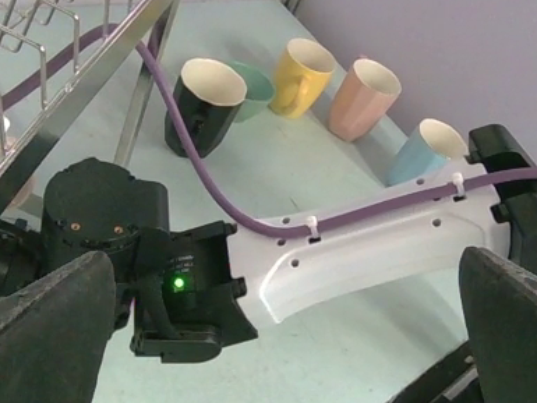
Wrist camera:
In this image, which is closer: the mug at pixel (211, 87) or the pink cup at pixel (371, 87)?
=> mug
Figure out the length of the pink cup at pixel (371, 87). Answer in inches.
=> 4.9
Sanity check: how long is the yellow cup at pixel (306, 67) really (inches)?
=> 4.7
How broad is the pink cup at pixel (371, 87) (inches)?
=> 3.0
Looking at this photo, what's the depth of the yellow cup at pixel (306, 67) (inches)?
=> 33.3
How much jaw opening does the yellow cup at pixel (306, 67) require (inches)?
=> 3.1
